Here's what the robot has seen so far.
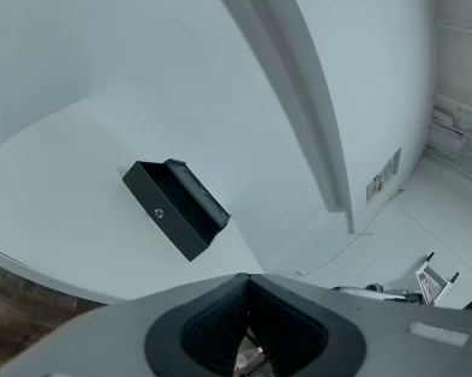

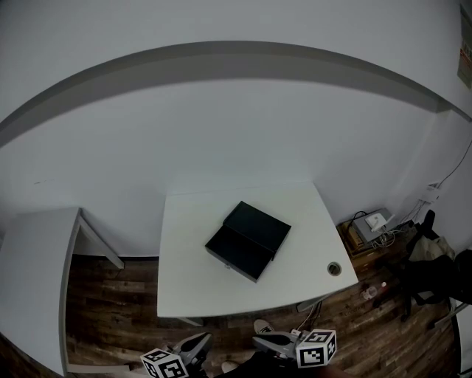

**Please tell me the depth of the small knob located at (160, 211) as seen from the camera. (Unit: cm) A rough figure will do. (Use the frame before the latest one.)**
about 36 centimetres

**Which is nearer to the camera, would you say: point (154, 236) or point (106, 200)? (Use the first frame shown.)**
point (106, 200)

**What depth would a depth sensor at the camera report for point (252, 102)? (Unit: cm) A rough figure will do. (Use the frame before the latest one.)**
about 70 centimetres

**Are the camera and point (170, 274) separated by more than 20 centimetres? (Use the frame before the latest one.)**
yes

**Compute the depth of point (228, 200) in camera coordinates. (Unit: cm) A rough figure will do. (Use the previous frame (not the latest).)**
about 93 centimetres

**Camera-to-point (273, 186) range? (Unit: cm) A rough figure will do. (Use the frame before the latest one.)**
about 100 centimetres

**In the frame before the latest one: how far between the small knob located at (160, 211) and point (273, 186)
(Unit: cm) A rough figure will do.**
about 74 centimetres

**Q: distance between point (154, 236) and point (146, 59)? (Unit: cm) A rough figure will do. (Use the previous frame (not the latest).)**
about 55 centimetres

